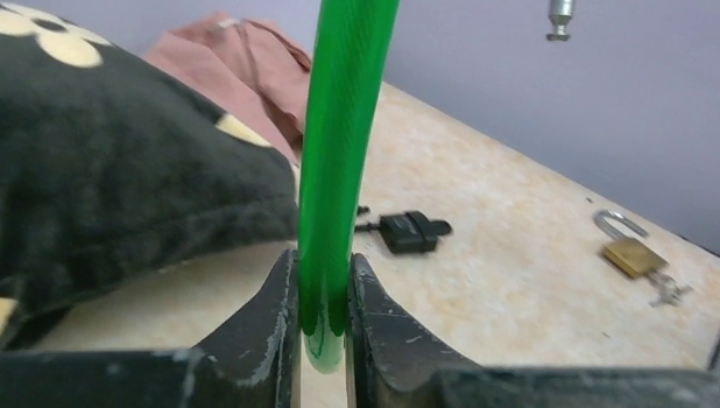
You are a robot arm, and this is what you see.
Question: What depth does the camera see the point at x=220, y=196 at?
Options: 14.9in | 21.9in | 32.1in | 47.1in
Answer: 14.9in

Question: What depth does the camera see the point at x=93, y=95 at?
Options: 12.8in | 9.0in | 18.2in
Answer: 12.8in

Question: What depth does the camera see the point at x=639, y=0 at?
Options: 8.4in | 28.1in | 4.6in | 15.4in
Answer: 28.1in

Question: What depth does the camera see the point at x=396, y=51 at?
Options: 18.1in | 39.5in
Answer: 39.5in

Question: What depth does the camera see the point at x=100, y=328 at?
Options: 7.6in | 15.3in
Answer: 15.3in

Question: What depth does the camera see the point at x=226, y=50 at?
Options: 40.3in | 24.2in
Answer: 24.2in

